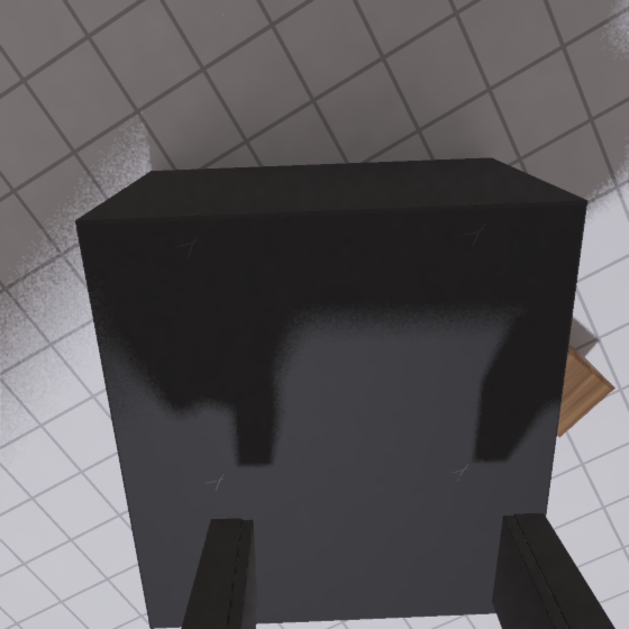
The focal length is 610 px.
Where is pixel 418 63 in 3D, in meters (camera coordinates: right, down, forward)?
(0.033, -0.080, 0.193)

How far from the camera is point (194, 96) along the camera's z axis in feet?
0.64

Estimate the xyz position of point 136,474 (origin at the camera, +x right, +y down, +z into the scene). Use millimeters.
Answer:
(-47, 42, 159)

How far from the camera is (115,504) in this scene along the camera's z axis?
0.834ft

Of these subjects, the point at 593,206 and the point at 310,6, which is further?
the point at 593,206

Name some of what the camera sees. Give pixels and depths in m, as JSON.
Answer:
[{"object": "box", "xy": [335, 374], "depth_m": 0.149}]

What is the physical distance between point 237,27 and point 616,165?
133 mm

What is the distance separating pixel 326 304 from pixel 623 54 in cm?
13.5

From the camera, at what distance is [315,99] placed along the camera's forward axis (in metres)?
0.20

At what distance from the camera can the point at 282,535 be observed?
0.549 feet

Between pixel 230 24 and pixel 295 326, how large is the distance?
0.10 metres

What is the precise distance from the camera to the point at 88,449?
244 mm

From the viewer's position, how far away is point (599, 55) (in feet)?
0.64

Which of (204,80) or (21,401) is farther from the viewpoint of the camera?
(21,401)

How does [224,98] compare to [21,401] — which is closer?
[224,98]

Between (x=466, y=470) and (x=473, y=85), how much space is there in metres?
0.12

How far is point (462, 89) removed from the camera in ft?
0.65

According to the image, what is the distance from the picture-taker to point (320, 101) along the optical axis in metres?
0.20
